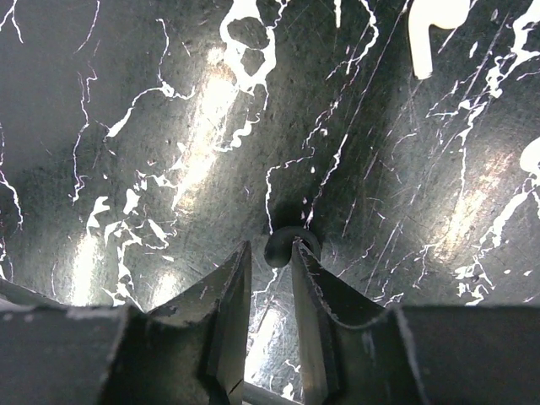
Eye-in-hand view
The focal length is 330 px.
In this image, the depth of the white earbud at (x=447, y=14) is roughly 11.0 cm.
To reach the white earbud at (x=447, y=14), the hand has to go right.
